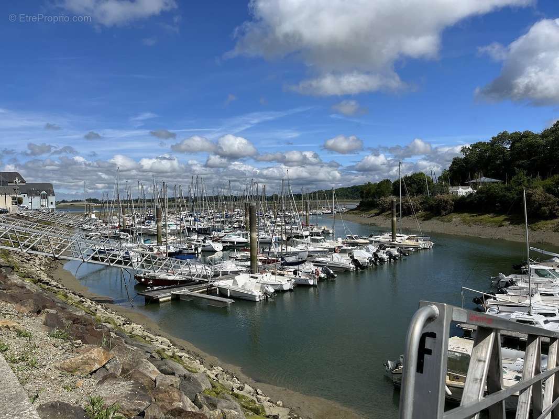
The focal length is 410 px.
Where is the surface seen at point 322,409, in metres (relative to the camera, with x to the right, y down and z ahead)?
(1.69, 7.87, 16.22)

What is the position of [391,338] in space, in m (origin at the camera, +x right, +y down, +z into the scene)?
(6.44, 7.39, 23.67)

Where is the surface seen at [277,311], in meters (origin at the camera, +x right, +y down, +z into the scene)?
(-0.12, 7.49, 30.14)

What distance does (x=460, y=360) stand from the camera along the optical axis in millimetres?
16609

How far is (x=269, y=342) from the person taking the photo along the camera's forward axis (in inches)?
950

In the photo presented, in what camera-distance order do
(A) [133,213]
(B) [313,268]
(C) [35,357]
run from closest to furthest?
(C) [35,357] < (B) [313,268] < (A) [133,213]

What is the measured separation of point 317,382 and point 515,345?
9.87 meters

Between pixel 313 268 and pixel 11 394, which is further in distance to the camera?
pixel 313 268

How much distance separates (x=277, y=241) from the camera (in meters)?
67.2

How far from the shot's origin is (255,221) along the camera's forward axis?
126ft

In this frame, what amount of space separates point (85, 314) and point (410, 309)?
71.0 ft

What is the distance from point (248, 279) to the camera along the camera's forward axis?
34125 millimetres

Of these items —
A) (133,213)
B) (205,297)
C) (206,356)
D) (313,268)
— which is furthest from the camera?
(133,213)

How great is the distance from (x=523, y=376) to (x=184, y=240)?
62711mm

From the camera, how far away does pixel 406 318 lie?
27453 millimetres

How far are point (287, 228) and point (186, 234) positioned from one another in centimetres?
1949

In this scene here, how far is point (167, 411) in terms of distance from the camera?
9.06 metres

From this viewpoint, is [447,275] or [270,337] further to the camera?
[447,275]

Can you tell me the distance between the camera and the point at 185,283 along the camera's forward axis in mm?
35312

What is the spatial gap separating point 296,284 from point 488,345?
114ft

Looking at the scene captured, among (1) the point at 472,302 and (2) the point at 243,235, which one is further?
(2) the point at 243,235

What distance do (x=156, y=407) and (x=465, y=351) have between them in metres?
13.0

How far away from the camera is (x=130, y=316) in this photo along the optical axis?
2872 centimetres
